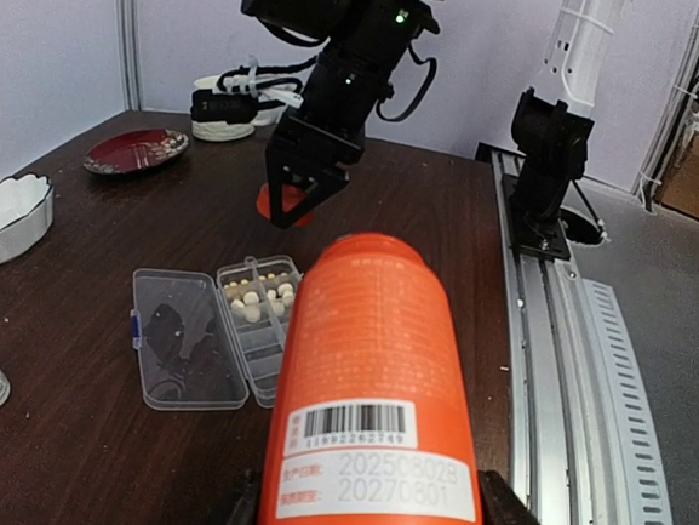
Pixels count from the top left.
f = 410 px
In this picture, how far from the camera is pixel <475, 372>? Measure in cm. No need to be exact.
Answer: 28
hey which is further back, pixel <246, 55> or pixel <475, 399>
Answer: pixel <246, 55>
At what distance from the camera does pixel <196, 287> appear? Measure in cm. No need to be exact.
Answer: 31
What distance separates pixel <471, 359> from the camera? Measure in cm. No need to be exact.
Answer: 29
If I'm looking through this camera, how far away is pixel <672, 266>? Measure in cm. No need to be exact.
Answer: 43
From where this photo was taken, how far away is pixel <493, 414>? Measure in cm. No need to be exact.
Answer: 25
